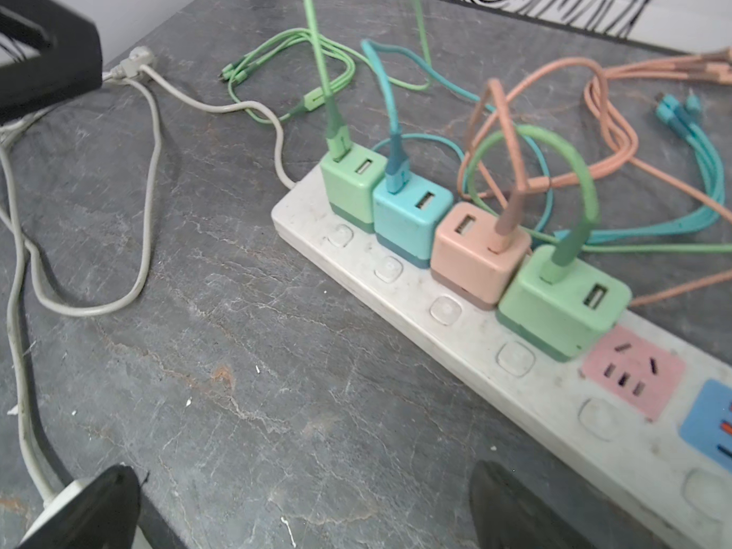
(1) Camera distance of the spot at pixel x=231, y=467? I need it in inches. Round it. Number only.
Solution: 8
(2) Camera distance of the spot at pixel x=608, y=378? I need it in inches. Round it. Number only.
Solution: 8
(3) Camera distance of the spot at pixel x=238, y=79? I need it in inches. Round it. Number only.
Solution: 16
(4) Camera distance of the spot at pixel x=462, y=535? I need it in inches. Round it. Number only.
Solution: 8
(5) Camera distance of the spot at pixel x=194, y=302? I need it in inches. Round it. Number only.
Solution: 11
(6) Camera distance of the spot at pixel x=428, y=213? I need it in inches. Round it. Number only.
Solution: 8
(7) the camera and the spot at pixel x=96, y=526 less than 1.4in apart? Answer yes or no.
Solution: no
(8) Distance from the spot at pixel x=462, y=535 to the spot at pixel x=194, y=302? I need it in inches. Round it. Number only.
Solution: 9
